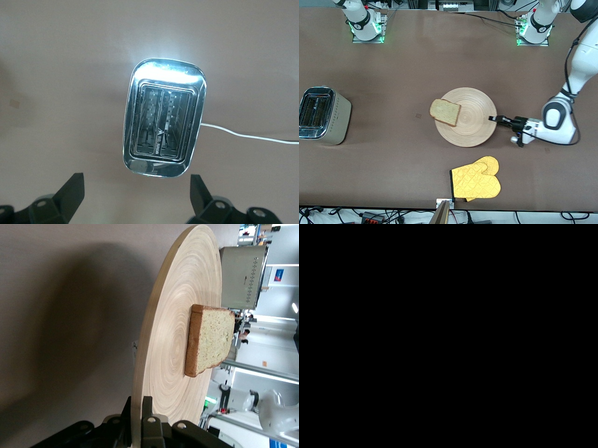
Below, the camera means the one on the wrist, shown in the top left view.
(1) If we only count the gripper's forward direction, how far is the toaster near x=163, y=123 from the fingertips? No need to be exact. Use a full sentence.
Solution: Moving straight along its axis, the tool tip reaches the level of the toaster near x=163, y=123 after 21 centimetres.
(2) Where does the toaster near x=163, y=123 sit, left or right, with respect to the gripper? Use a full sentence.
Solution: To grasp the toaster near x=163, y=123, the jaws have to slide right.
